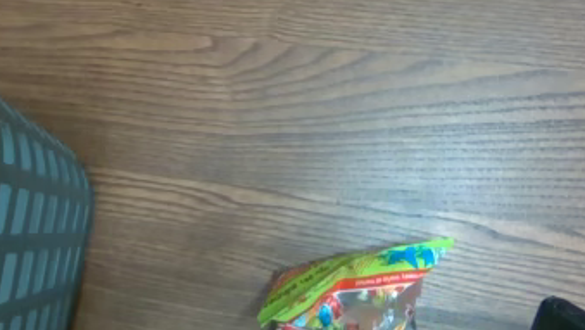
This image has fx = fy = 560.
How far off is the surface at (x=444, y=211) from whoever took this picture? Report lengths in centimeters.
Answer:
The surface at (x=444, y=211) sits about 44.9 centimeters away.
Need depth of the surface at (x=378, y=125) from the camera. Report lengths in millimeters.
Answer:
458 millimeters or so.
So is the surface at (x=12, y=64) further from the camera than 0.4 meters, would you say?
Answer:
Yes
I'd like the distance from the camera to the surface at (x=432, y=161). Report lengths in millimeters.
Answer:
Maybe 453 millimeters.
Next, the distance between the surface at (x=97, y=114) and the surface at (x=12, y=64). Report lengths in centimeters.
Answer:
About 9.6 centimeters apart.
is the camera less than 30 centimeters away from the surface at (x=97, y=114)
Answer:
No
